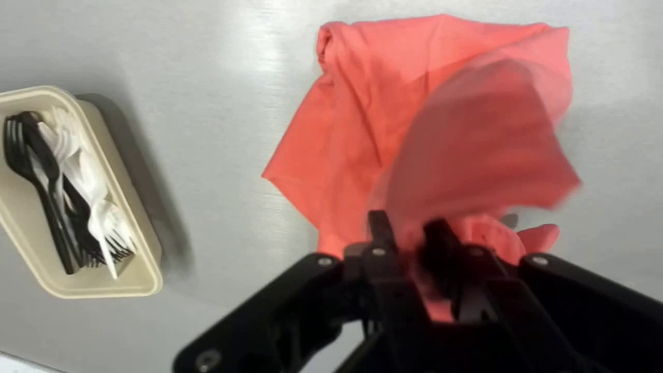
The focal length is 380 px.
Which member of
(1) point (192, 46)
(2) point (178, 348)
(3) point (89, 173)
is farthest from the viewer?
(2) point (178, 348)

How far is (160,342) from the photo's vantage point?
52.5 cm

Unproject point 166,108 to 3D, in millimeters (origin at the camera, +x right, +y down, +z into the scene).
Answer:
(-156, -74, 357)

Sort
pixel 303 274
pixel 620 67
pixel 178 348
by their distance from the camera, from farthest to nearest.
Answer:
pixel 178 348
pixel 620 67
pixel 303 274

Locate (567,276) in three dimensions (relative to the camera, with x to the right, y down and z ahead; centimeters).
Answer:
(6.9, 2.6, 11.2)

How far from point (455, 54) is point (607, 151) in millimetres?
150

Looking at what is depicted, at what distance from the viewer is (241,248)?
42.1 centimetres

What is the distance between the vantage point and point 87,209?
410mm

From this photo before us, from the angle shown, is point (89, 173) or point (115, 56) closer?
point (115, 56)

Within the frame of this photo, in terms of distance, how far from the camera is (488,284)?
0.102m

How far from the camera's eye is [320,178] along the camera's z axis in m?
0.339

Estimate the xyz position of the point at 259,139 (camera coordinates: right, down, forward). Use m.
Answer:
(-0.068, -0.045, 0.351)

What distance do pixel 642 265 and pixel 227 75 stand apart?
1.325ft

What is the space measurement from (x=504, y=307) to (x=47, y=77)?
43.8 cm

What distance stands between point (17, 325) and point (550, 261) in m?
0.724

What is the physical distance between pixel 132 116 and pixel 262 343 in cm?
34.7

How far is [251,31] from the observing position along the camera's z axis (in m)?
0.306

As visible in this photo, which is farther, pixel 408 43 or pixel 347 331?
pixel 347 331

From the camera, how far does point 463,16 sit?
273 millimetres

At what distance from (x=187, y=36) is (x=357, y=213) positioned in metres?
0.210

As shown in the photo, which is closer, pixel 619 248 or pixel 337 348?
pixel 619 248

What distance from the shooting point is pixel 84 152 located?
37.8cm

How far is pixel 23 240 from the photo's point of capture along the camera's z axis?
1.362 ft
